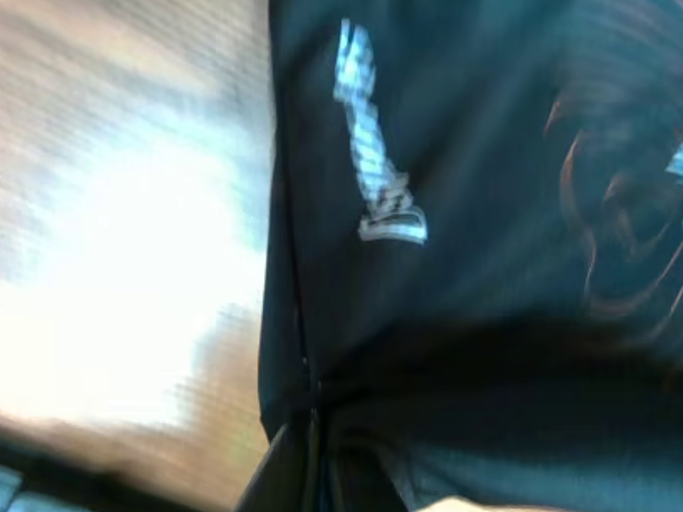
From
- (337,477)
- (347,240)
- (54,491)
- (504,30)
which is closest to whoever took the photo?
(337,477)

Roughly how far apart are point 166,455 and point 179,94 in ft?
0.586

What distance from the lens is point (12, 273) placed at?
20.7 centimetres

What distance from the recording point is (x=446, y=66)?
0.171 meters

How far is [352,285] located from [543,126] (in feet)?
0.280

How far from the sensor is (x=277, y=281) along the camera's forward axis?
0.205 meters

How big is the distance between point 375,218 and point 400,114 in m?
0.037

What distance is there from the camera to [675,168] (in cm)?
19.0

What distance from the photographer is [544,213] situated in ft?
0.642

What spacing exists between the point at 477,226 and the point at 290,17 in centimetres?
9.5

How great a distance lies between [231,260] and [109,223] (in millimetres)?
46

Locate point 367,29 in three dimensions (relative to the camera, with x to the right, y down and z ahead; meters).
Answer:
(0.008, -0.069, 0.163)

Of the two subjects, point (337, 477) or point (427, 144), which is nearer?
point (337, 477)

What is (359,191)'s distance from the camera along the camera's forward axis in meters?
0.189

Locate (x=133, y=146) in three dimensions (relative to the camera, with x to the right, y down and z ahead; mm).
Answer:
(-71, -37, 181)

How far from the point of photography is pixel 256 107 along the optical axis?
0.175 metres

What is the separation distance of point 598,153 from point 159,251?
0.528 ft

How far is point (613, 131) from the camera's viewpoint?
18.4cm

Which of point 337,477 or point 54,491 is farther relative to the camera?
point 54,491

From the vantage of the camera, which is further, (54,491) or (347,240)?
(54,491)

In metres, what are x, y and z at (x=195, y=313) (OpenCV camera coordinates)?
(-0.059, 0.023, 0.219)

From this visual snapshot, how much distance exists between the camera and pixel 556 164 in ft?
0.622

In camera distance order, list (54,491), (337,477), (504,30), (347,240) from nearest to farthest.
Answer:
(337,477), (504,30), (347,240), (54,491)
